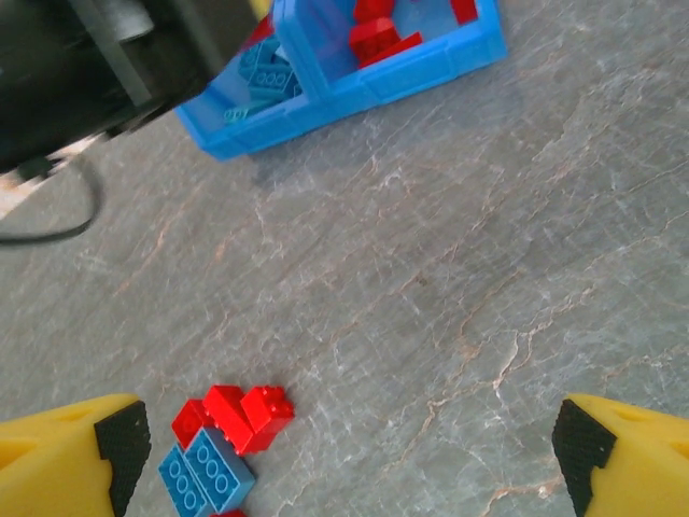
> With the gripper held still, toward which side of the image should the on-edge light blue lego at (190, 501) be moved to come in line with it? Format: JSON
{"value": "right"}
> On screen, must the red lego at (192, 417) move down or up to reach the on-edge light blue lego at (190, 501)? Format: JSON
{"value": "down"}
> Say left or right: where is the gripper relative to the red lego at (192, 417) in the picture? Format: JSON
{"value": "right"}
